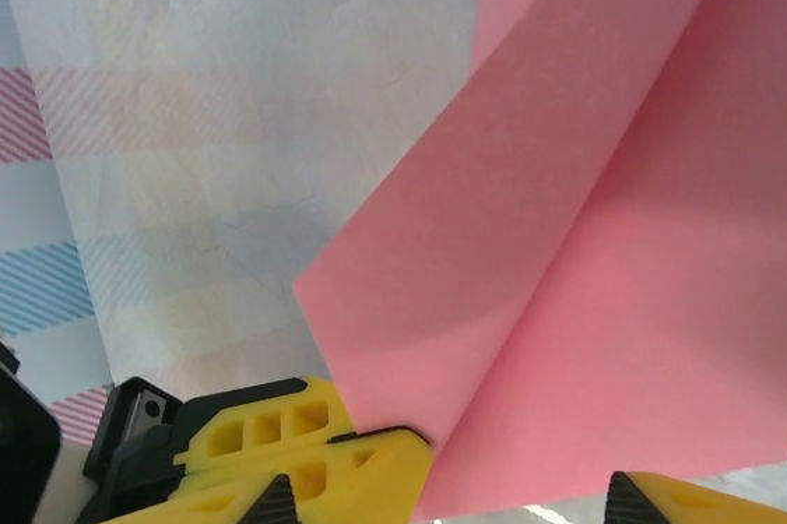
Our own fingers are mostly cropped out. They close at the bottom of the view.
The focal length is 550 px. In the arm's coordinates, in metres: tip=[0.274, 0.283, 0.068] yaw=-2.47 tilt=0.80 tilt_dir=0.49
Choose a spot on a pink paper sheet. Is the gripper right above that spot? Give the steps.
Pink paper sheet: at (675, 344)
Going straight down, the gripper lands at: (622, 383)
Offset right in the picture ~ 0.012 m
Offset up in the picture ~ 0.013 m
Picture right, in the arm's axes = (cos(yaw), sin(yaw)) = (cos(-2.47), sin(-2.47)) = (-0.783, -0.622)
Picture up, in the arm's axes = (-sin(yaw), cos(yaw)) = (0.622, -0.783)
Move = offset right * picture right + offset up * picture up = 0.012 * (-0.783, -0.622) + 0.013 * (0.622, -0.783) = (-0.001, -0.018) m
Goal = tip + move = (0.274, 0.283) + (-0.001, -0.018) = (0.273, 0.265) m
Distance to move = sqrt((-0.001)**2 + (-0.018)**2) = 0.018 m
Lined up (within 0.02 m)? 0.018 < 0.02, so yes
